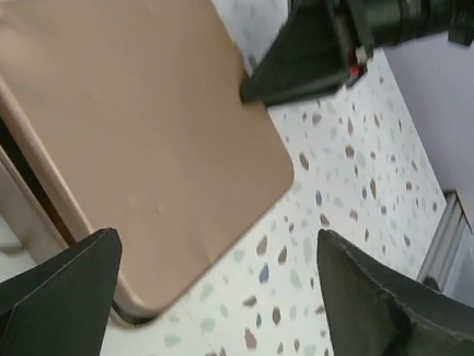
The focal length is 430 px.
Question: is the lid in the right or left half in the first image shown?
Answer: left

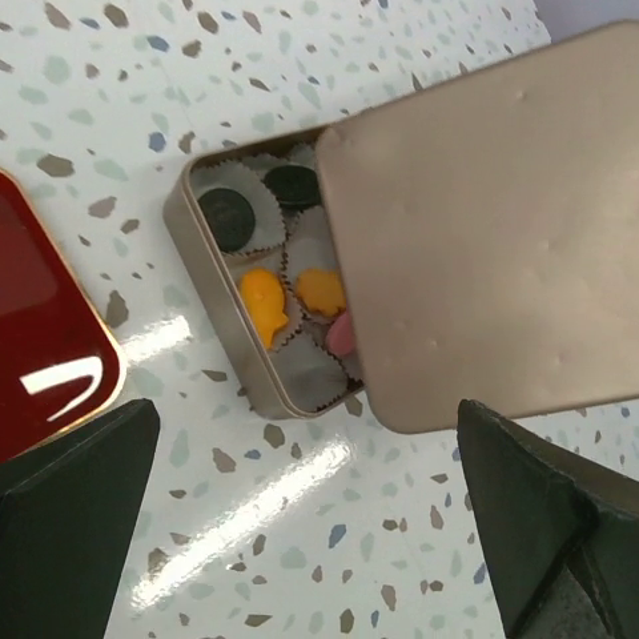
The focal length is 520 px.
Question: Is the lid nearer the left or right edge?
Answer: right

